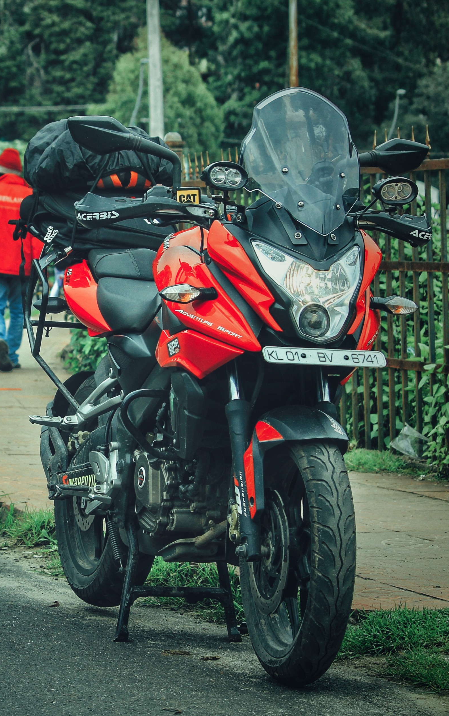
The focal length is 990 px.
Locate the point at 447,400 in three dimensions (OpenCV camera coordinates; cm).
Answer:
(144, 27, 637)

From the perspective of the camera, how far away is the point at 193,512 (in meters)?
3.47

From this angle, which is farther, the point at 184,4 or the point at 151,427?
the point at 184,4

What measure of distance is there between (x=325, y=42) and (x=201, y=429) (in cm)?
4670

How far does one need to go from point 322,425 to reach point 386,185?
85cm

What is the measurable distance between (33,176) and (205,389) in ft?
5.94

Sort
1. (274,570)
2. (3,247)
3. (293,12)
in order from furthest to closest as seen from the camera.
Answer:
(293,12) → (3,247) → (274,570)

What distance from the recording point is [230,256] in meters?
3.08

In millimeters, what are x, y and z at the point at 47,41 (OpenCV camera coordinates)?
(-10250, -18308, 57154)

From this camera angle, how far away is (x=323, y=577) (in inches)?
113

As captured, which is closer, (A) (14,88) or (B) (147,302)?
(B) (147,302)

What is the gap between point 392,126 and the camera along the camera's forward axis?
4699cm

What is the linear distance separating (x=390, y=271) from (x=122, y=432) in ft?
11.2

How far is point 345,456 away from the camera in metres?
6.74

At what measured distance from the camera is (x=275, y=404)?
333 cm

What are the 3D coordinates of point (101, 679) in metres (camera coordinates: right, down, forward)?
(-0.40, 1.05, 3.22)

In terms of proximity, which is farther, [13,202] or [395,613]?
[13,202]

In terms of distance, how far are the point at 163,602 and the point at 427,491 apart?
2.40m

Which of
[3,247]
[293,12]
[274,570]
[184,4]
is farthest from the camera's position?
[184,4]

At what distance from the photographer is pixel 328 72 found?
1843 inches

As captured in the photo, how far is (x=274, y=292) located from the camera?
2977 millimetres

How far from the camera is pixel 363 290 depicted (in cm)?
312

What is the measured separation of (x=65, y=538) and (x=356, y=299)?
2100mm
